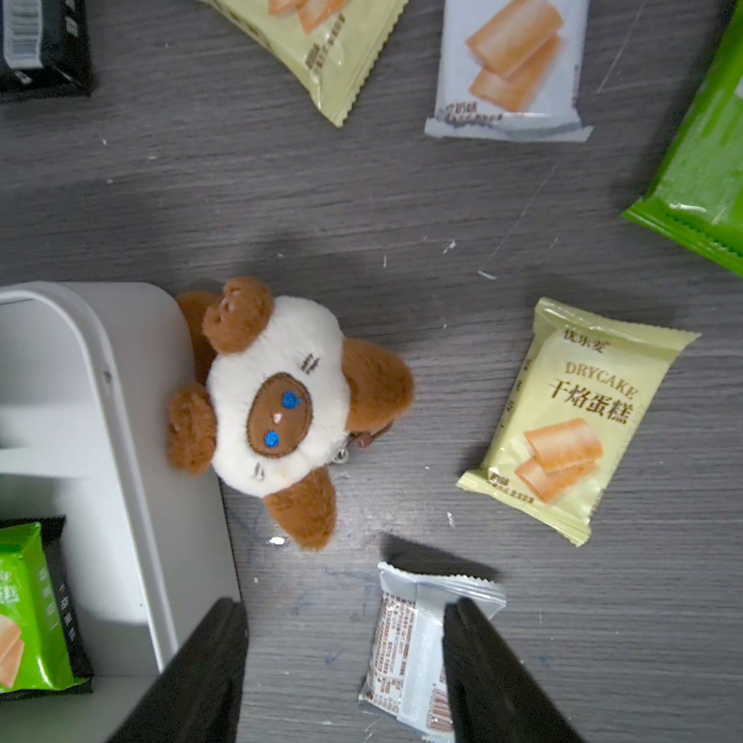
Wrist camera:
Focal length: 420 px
To aim at the cream-yellow packet at column 596, row 363, where should the TCP go, across and up or down?
[A] 8.6 cm left; 2.3 cm down [B] 8.6 cm right; 2.3 cm down [C] 8.6 cm left; 2.3 cm up [D] 8.6 cm right; 2.3 cm up
D
To aim at the plush toy, where should the TCP go, across and up or down?
[A] 2.2 cm right; 1.9 cm up [B] 2.2 cm left; 1.9 cm up
B
To aim at the white storage box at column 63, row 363, where should the TCP go, across and up or down?
[A] 13.7 cm left; 0.6 cm up [B] 13.7 cm right; 0.6 cm up
A
